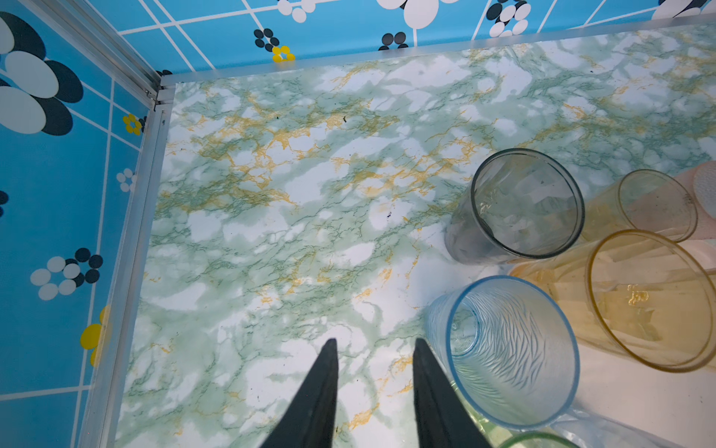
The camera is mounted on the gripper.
In pixel coordinates, is x of the frosted blue tumbler seen at column 501, row 336 minus x of the translucent amber tumbler seen at column 650, row 280 positive or negative?
negative
If the translucent amber tumbler seen at column 650, row 280 were pushed straight toward the frosted blue tumbler seen at column 501, row 336, which way would it move from the camera's view, left or right?
left
